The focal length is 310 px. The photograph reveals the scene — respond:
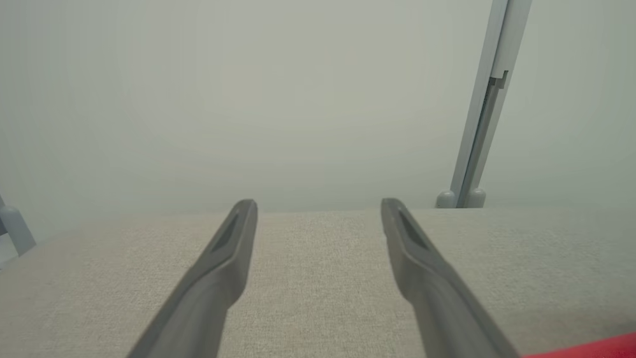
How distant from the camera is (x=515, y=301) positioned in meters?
0.255

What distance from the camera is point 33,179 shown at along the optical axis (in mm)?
617

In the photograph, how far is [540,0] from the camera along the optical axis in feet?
1.813

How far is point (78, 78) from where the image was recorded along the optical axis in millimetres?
547

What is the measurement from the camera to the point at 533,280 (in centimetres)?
27.8

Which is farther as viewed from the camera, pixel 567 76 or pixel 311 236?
pixel 567 76

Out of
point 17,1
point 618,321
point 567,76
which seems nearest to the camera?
point 618,321

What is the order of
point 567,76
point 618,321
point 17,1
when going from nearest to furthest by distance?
point 618,321 < point 17,1 < point 567,76

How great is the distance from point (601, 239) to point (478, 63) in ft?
1.275

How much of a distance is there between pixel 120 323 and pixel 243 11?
0.491 m

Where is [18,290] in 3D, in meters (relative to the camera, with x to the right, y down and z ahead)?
(-0.287, 0.107, 0.288)

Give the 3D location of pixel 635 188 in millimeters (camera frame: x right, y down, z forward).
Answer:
(801, 23, 734)

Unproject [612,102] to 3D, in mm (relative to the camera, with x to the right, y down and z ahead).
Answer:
(637, -165, 637)

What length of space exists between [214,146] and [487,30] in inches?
22.33

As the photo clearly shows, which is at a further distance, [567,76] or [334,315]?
[567,76]

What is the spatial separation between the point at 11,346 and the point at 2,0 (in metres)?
0.559

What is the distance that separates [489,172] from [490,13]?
33.0 centimetres

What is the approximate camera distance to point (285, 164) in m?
0.650

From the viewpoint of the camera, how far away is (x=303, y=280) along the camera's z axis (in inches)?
11.18

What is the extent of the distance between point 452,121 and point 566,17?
27.9cm

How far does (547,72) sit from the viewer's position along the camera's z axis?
0.607 m

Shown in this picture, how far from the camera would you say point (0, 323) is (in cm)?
25.1

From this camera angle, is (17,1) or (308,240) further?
(17,1)
